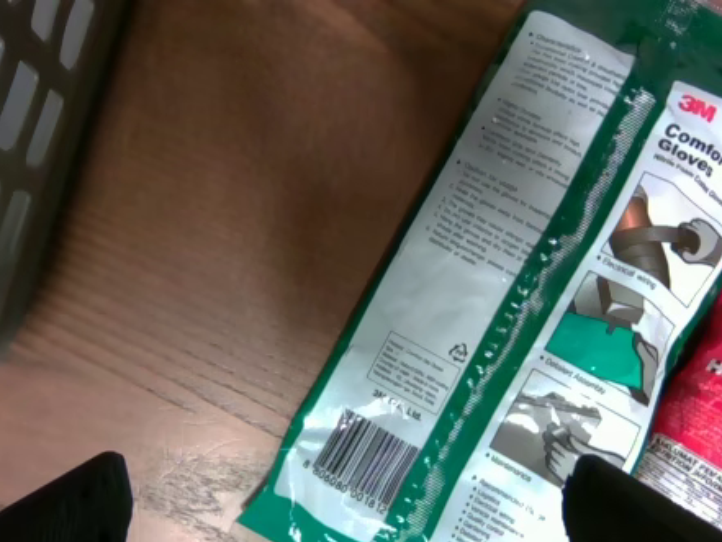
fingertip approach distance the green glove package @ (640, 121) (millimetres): 166
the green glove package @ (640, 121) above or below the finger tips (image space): above
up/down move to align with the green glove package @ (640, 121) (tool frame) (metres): 0.040 up
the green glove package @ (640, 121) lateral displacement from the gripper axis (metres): 0.128 to the right
